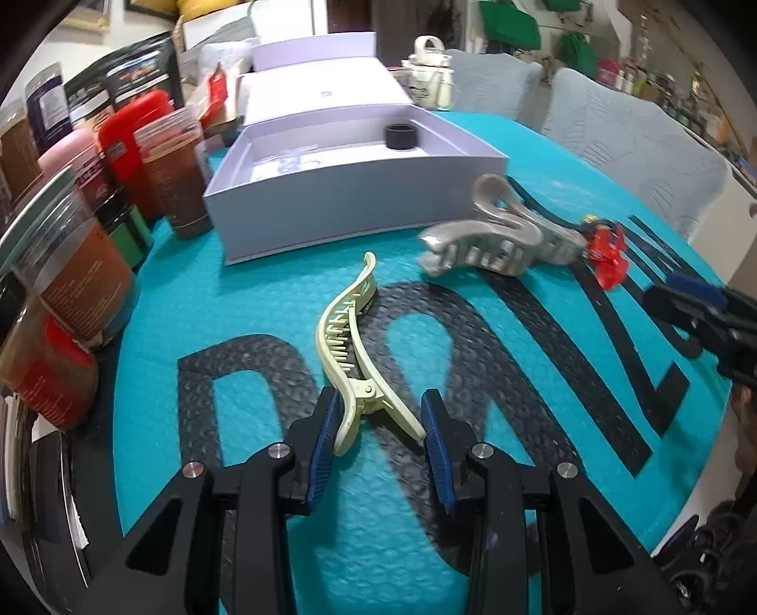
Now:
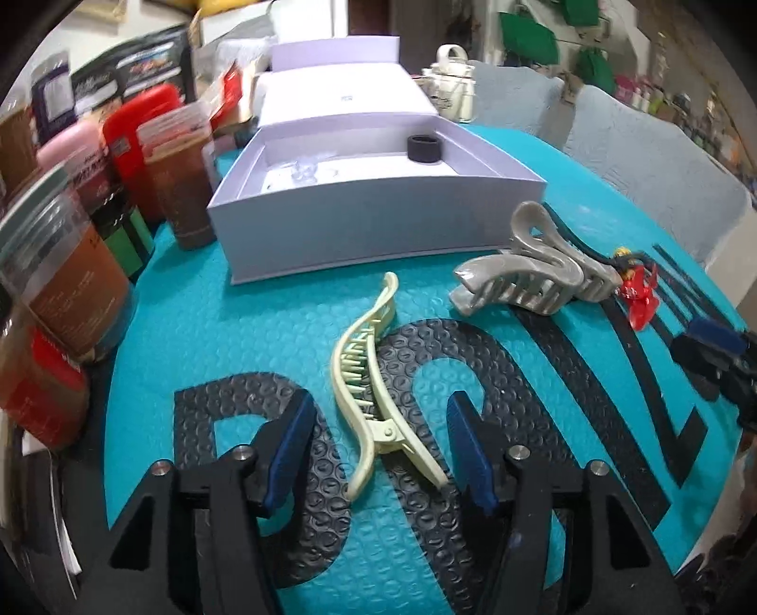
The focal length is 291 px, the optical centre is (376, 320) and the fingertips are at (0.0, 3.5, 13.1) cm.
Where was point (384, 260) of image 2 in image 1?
[363, 236]
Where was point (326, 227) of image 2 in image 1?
[308, 208]
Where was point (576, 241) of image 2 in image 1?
[541, 210]
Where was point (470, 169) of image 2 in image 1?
[441, 151]
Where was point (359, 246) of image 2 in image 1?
[340, 224]
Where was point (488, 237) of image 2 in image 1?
[457, 210]
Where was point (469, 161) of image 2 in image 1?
[440, 144]
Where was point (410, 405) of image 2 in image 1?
[384, 353]
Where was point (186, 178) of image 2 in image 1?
[181, 174]
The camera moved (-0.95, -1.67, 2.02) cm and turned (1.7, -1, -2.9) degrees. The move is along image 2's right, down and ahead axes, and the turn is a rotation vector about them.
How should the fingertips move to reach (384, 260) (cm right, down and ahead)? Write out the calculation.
Same point in image 1: (363, 236)
Lens distortion: too large to triangulate
Depth by eye ≈ 18.7 cm
Right of the camera = (x - centre x) × depth / focal length = (384 - 376) × 18.7 / 291 = 0.5 cm
Down from the camera = (y - centre y) × depth / focal length = (260 - 320) × 18.7 / 291 = -3.9 cm
Offset = (right, down, depth) - fingertips = (0.5, -3.9, 18.7) - (0.0, 3.5, 13.1) = (0.5, -7.4, 5.6) cm
Would closing now pinch that exact spot? no
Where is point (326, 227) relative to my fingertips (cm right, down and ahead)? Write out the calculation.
Same point in image 1: (308, 208)
Lens distortion: too large to triangulate
Depth by eye ≈ 16.1 cm
Right of the camera ≈ -2.9 cm
Down from the camera ≈ -5.4 cm
Offset = (right, down, depth) - fingertips = (-2.9, -5.4, 16.1) - (0.0, 3.5, 13.1) = (-2.9, -8.9, 3.0) cm
Would closing now pinch that exact spot? no
